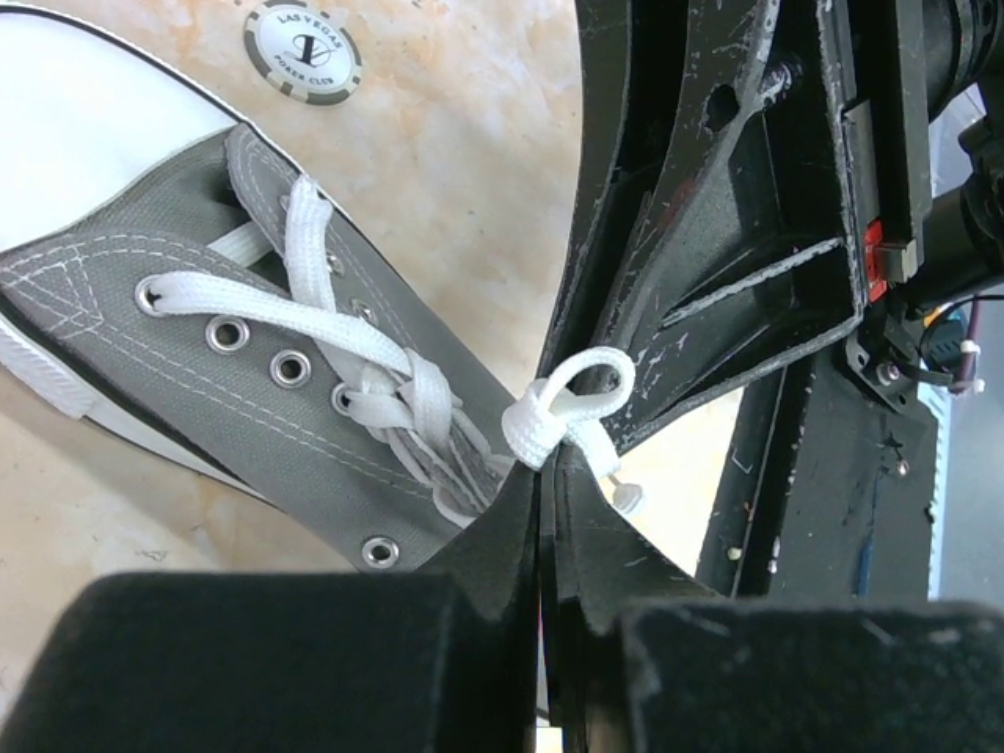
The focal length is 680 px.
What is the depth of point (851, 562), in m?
0.337
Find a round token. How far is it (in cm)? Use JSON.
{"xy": [303, 54], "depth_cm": 23.6}
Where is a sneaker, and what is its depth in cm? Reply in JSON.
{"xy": [156, 270], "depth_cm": 14.9}
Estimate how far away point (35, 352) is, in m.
0.149
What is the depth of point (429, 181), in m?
0.256
